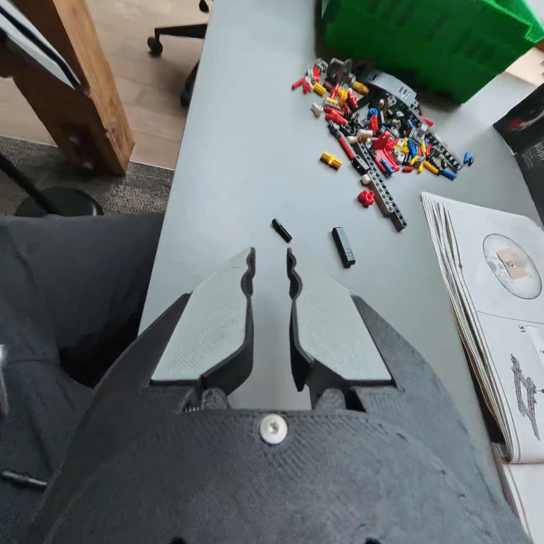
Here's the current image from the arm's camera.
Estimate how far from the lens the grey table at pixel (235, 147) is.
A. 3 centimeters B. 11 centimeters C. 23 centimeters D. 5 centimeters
C.
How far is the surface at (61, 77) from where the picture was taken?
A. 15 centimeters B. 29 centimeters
B.
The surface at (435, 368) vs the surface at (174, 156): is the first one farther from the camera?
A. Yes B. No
B.
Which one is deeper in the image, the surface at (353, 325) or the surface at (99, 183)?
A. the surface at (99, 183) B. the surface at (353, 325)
A.
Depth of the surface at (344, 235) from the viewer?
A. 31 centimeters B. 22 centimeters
B.
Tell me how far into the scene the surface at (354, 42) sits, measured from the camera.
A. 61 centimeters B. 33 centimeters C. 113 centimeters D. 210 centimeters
B.
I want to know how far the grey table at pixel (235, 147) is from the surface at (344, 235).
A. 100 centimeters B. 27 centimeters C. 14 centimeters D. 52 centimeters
C.
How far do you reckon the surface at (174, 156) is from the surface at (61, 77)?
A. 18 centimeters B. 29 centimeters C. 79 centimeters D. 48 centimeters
C.
